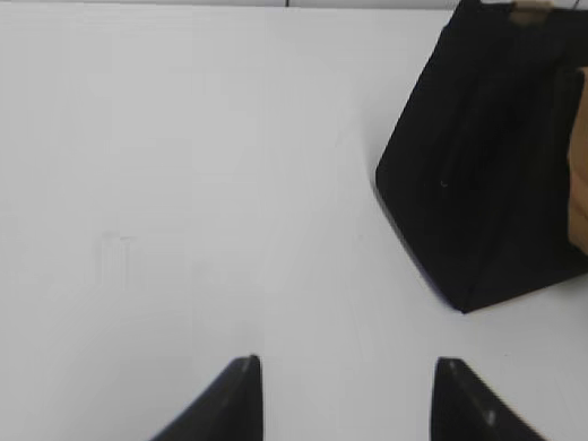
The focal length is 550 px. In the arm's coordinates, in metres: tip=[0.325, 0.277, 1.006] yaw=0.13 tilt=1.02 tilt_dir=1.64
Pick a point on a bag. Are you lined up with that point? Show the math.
Bag: at (507, 163)
Spot straight below the gripper: below the picture
Gap right in the picture ~ 0.098 m
Gap up in the picture ~ 0.179 m
Picture right, in the arm's axes = (cos(yaw), sin(yaw)) = (cos(0.13), sin(0.13)) = (0.992, 0.130)
Picture up, in the arm's axes = (-sin(yaw), cos(yaw)) = (-0.130, 0.992)
Move = gap right * picture right + gap up * picture up = 0.098 * (0.992, 0.130) + 0.179 * (-0.130, 0.992) = (0.074, 0.190) m
Goal = tip + move = (0.325, 0.277) + (0.074, 0.190) = (0.399, 0.467) m
Distance to move = sqrt(0.074**2 + 0.190**2) = 0.204 m
Lined up (within 0.02 m)? 0.204 >= 0.02, so no
